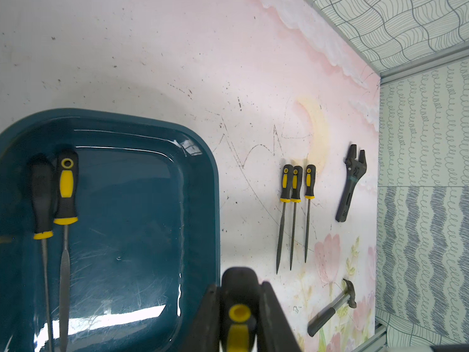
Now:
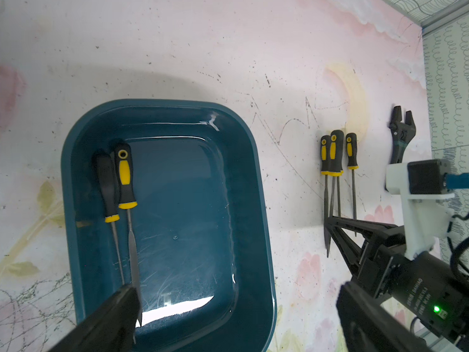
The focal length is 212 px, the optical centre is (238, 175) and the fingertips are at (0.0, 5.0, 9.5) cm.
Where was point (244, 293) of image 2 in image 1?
[187, 319]
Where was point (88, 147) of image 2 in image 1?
[25, 150]
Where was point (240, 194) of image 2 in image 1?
[196, 217]
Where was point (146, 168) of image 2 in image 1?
[95, 180]
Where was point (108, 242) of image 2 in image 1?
[34, 261]
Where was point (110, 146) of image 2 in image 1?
[54, 151]
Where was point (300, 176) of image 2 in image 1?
[259, 200]
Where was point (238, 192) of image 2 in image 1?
[194, 214]
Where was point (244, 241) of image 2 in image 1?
[195, 265]
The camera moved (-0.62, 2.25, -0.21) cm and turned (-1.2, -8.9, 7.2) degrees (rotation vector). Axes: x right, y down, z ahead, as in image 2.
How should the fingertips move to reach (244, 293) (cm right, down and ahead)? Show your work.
Match in image 1: (187, 319)
Lens distortion: small
Corrected for the turn = (187, 319) rotated by (1.2, 8.9, -7.2) degrees = (239, 313)
Shift in y = 313 - 293 = 20 px
Pixels from centre = 313 - 175 = 138 px
Depth = (focal length × move down - pixels from centre × move ahead) / shift = (212 × 2.25 - 138 × (-0.21)) / 20 = (477 - (-28.98)) / 20 = 505.98 / 20 = 25.3 cm
Right of the camera ≈ 0.7 cm
Down from the camera ≈ 13.1 cm
Offset = (right, down, depth) - fingertips = (0.7, 13.1, 25.3) - (0.0, 5.0, 9.5) = (0.7, 8.1, 15.8) cm
Is that point where the fingertips would close? no
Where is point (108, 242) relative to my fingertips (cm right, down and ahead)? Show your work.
Match in image 1: (34, 261)
Lens distortion: small
Corrected for the turn = (34, 261) rotated by (1.2, 8.9, -7.2) degrees = (101, 266)
Shift in y = 266 - 242 = 24 px
Pixels from centre = 266 - 175 = 91 px
Depth = (focal length × move down - pixels from centre × move ahead) / shift = (212 × 2.25 - 91 × (-0.21)) / 24 = (477 - (-19.11)) / 24 = 496.11 / 24 = 20.7 cm
Right of the camera ≈ -12.7 cm
Down from the camera ≈ 6.1 cm
Offset = (right, down, depth) - fingertips = (-12.7, 6.1, 20.7) - (0.0, 5.0, 9.5) = (-12.7, 1.1, 11.2) cm
Is that point where the fingertips would close? no
